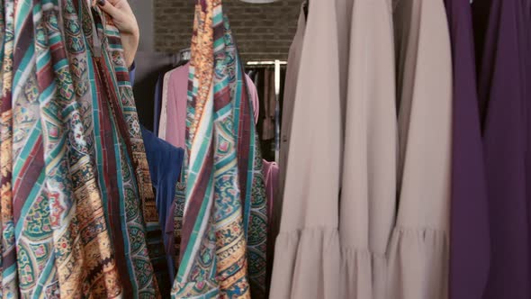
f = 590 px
Q1. Width of the pink garment near (179, 105) please. Round it.
A1. About 0.4m.

Q2. Let me know the depth of the pink garment near (179, 105). Round it.
A2. About 2.8m.

